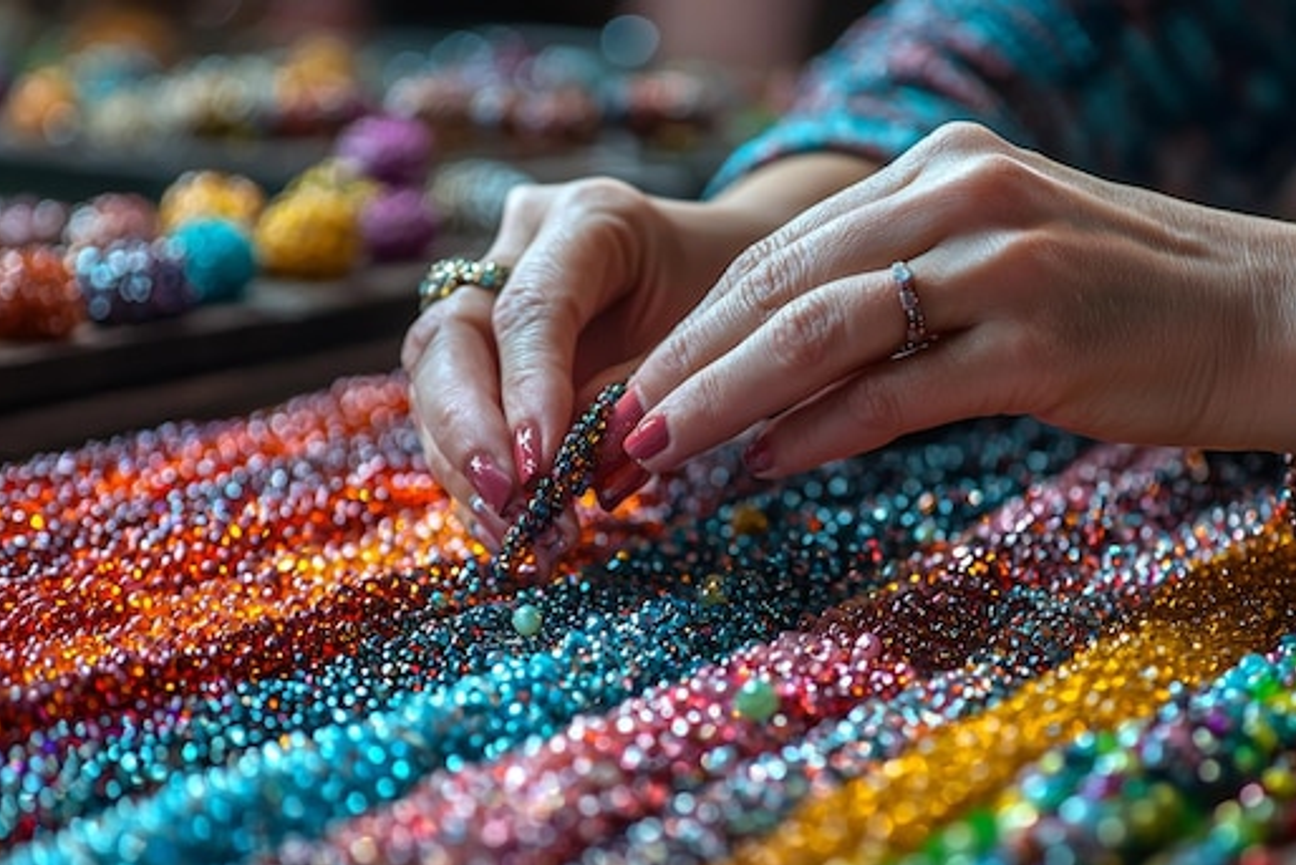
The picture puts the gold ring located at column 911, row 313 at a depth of 47.9 cm.
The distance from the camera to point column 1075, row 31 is 72.6 cm.
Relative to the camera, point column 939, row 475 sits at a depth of 58.8 cm.
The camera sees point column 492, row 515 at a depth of 50.3 cm.
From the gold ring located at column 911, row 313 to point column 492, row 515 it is 9.2 cm.
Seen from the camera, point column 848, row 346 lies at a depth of 47.9 cm.
